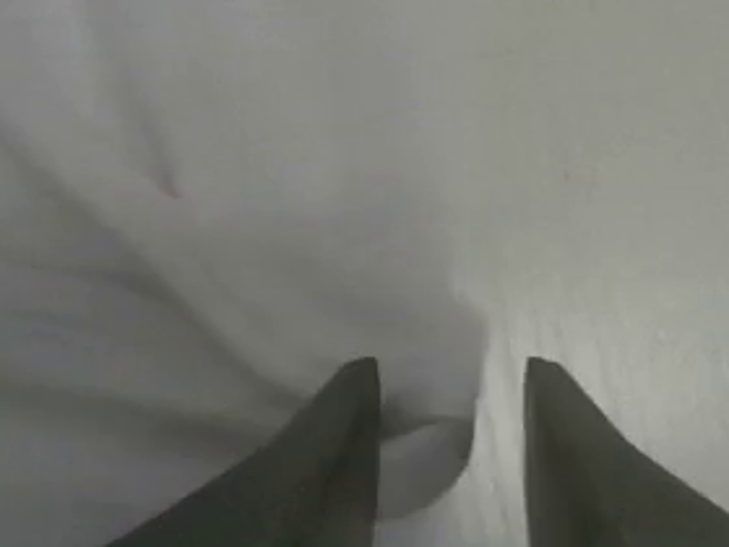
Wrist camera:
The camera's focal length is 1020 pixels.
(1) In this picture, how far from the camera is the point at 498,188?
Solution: 210 mm
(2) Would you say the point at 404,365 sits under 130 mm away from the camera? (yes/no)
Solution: No
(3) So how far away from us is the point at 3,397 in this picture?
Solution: 189 mm
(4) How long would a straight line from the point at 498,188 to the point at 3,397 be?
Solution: 103 mm
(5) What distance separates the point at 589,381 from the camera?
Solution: 205 mm
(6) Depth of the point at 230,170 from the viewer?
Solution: 198 mm
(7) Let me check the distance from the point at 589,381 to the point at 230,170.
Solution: 83 mm
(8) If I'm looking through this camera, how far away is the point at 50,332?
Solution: 189 mm
